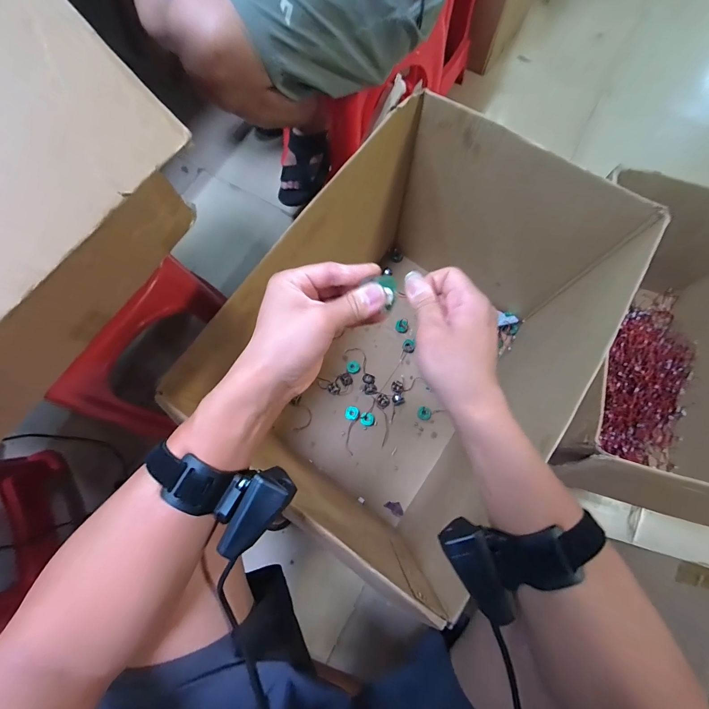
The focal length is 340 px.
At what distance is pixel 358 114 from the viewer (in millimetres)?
716

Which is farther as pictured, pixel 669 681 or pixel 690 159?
pixel 690 159

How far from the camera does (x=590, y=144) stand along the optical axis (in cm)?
110.6

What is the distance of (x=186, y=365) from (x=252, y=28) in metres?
0.443

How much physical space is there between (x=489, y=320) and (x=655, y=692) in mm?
255

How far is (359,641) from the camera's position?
27.87 inches

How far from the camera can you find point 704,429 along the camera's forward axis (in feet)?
2.867

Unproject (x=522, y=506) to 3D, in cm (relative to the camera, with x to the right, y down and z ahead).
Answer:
(12.4, 11.2, 24.8)

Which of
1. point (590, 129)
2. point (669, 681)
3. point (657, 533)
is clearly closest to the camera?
point (669, 681)

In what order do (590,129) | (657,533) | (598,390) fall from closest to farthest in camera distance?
(598,390) → (657,533) → (590,129)

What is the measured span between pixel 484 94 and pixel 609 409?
1185 mm

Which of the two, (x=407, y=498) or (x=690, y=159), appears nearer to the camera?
(x=407, y=498)

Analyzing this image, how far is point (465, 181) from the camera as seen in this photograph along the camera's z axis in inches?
26.17

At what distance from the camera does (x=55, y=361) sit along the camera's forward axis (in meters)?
0.409

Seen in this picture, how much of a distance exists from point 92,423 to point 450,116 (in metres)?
1.079

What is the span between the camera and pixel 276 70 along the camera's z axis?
476mm

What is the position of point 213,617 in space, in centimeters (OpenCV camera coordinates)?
(-13.1, 24.5, 31.3)

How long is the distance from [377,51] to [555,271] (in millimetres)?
521

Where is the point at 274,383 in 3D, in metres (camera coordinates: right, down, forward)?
(-0.061, 0.023, 0.259)

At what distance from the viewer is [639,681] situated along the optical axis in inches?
8.46

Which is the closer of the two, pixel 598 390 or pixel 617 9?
pixel 598 390

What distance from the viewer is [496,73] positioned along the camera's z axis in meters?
1.222

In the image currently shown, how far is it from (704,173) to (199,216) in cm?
163.1
